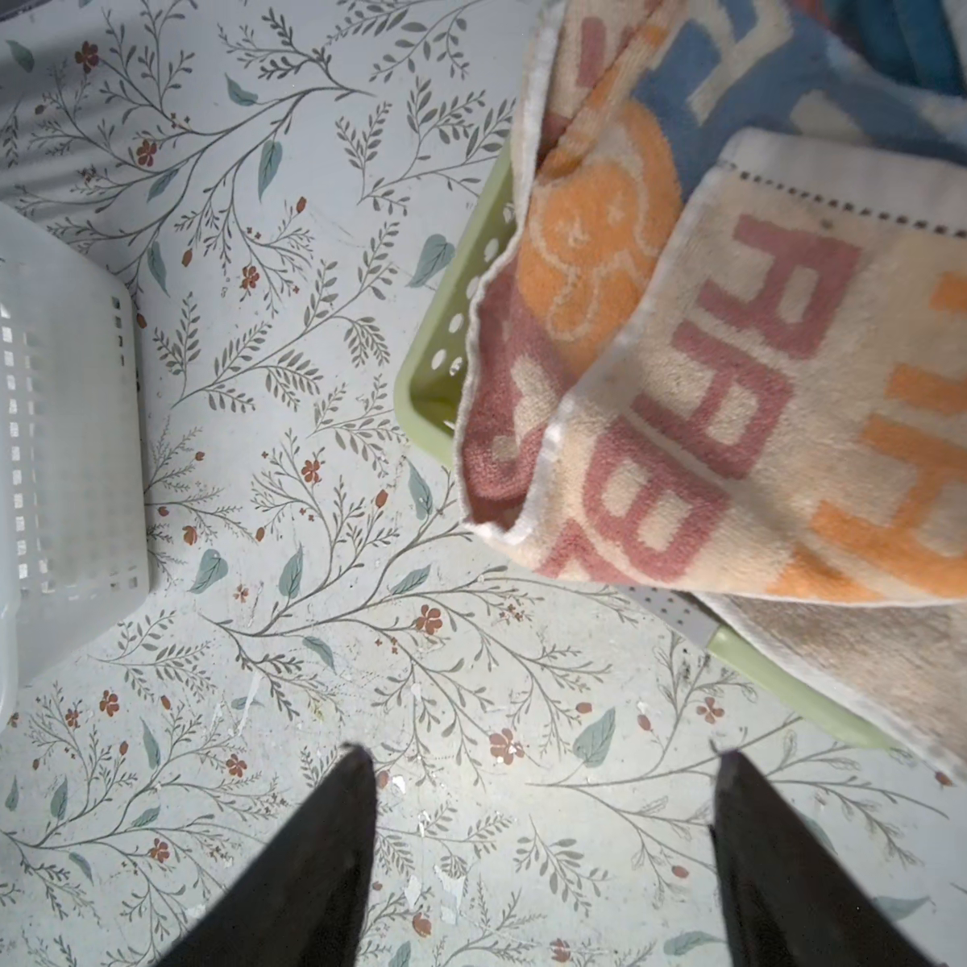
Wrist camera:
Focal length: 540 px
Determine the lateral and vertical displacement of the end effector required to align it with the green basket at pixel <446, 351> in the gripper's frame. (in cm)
left by 3.7 centimetres / up by 3.1 centimetres
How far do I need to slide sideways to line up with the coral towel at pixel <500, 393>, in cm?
left by 1.4 centimetres
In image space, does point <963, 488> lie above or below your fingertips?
above
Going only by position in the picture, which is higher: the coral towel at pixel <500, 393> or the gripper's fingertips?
the coral towel at pixel <500, 393>
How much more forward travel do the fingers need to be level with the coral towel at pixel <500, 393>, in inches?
about 4.8 inches
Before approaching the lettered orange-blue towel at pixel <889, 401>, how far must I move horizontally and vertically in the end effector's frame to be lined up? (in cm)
right by 9.8 centimetres / up by 3.6 centimetres
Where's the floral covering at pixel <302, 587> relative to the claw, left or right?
left
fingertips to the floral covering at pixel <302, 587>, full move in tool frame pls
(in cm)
left by 14.0 centimetres / down by 11.3 centimetres / forward by 19.7 centimetres
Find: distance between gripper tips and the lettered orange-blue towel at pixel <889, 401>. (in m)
about 0.132 metres
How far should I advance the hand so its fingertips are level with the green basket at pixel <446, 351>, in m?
about 0.148 metres
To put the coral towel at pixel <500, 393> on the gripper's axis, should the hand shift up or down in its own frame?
up
